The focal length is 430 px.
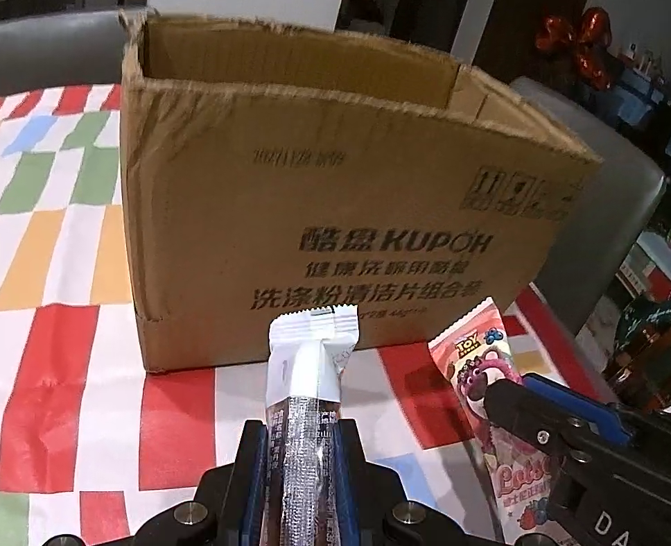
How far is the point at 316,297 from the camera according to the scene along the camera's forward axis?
0.651 feet

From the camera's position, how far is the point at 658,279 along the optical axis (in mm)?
1509

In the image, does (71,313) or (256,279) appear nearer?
(256,279)

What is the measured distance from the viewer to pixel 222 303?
181 mm

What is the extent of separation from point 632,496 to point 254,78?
278 millimetres

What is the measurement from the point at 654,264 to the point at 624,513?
6.582 ft

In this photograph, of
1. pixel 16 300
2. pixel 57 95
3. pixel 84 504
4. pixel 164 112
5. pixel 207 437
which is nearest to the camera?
pixel 164 112

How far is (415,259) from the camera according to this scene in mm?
202

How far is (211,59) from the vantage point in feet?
0.76

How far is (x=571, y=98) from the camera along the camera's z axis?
91.03 inches

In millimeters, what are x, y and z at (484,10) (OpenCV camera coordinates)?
(894, -1557, 2050)

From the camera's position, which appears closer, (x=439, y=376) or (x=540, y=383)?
(x=540, y=383)

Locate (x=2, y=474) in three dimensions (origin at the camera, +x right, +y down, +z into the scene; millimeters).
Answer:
(-154, 89, 136)

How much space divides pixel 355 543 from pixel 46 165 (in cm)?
40.9

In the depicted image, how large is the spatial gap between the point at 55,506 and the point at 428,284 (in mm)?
213

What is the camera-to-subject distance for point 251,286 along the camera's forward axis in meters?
0.18

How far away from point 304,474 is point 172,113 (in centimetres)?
11.1

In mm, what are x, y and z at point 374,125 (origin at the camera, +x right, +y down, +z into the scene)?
(14, -52, 142)

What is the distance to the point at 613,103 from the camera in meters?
2.44

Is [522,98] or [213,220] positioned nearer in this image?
[213,220]

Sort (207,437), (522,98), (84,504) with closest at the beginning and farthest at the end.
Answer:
(84,504) → (207,437) → (522,98)

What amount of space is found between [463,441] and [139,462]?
0.17 m

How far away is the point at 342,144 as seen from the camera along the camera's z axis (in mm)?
144
